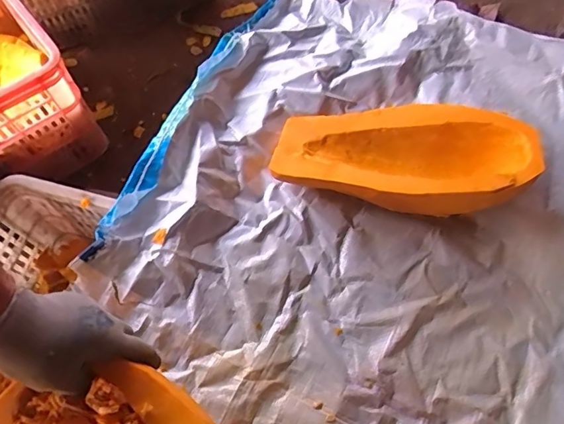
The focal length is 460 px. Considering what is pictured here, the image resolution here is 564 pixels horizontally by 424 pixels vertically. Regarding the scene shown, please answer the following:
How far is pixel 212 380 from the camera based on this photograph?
0.501 metres

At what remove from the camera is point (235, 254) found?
1.819ft

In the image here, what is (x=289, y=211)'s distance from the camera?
0.580m

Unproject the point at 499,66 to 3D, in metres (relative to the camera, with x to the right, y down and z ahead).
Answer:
(0.295, -0.197, 0.627)

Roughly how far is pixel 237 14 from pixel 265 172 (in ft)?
2.704

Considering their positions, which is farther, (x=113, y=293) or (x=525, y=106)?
(x=525, y=106)

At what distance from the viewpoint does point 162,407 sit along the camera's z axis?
15.77 inches

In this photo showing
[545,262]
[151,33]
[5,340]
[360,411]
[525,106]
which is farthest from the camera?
[151,33]

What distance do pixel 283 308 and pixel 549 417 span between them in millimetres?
299

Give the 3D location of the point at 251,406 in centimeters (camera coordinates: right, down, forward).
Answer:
(-3.2, 20.7, 49.2)

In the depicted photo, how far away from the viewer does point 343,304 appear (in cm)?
53.6

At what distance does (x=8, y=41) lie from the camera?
898mm

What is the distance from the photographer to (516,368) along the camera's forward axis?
0.506 meters

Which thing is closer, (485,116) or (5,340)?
(5,340)

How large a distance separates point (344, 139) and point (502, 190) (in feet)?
0.631

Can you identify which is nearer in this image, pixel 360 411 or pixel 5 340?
pixel 5 340

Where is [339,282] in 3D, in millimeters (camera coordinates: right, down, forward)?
(68, 83, 546)

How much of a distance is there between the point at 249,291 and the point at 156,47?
0.840 meters

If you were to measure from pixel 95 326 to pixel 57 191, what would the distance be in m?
0.340

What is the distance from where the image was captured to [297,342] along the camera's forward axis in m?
0.518

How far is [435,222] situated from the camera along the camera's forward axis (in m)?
0.576

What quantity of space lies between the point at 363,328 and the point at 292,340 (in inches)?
3.19

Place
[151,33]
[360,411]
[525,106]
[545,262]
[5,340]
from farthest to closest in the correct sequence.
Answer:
[151,33], [525,106], [545,262], [360,411], [5,340]
